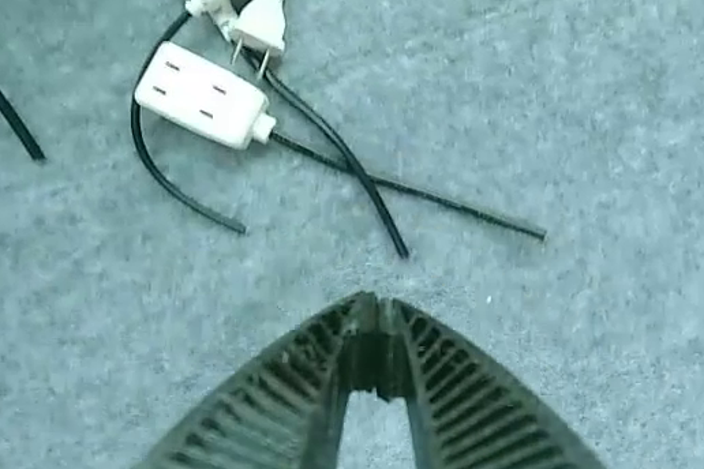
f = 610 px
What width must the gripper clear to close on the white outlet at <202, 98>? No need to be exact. About 0.03 meters across.
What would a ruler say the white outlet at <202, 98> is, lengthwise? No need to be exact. Estimated 0.06 meters.
